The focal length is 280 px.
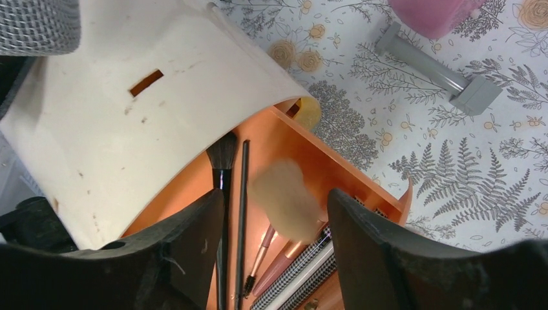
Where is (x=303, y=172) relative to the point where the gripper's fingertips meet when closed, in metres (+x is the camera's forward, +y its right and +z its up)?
(0.051, 0.020, 0.008)

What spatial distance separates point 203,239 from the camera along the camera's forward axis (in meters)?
0.106

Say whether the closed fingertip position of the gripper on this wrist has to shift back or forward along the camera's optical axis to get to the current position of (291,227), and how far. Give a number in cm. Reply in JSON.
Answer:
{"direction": "forward", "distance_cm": 2.5}

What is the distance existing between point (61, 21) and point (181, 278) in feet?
0.380

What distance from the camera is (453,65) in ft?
1.054

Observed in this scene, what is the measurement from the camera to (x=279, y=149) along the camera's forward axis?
0.206 meters

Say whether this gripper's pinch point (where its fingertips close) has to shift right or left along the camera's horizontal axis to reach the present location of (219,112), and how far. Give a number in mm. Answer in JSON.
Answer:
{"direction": "left", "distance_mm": 32}

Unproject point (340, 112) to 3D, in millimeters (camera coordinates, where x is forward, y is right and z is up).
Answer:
(365, 83, 59)

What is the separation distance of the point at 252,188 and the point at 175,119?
7.7cm

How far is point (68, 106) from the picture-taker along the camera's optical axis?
0.563 feet

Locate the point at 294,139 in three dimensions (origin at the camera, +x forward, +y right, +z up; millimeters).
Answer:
(201, 13, 14)

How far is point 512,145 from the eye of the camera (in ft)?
1.017

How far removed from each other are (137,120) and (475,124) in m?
0.348

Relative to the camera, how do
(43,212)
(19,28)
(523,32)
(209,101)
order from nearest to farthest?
(19,28), (209,101), (523,32), (43,212)

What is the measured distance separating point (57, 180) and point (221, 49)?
0.138 m

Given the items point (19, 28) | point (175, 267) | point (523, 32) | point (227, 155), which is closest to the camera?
point (175, 267)

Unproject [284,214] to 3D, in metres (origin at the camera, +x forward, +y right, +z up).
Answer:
(0.176, 0.005, -0.035)

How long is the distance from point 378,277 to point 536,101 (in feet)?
1.162

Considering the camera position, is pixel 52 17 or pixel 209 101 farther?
pixel 209 101

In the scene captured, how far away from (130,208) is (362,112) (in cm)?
29.0

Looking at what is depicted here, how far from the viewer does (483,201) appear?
0.322 meters

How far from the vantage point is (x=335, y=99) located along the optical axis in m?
0.366

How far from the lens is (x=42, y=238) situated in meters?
0.363

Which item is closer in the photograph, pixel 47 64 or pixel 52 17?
pixel 52 17

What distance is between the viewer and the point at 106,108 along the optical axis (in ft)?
0.540

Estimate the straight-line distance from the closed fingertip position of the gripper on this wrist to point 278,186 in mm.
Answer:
32

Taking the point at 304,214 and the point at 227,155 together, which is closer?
the point at 304,214
